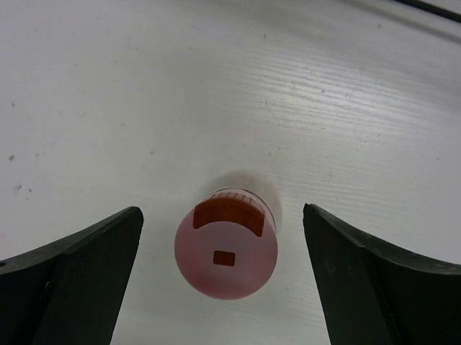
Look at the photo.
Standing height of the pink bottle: 11 cm
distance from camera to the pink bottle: 12 cm
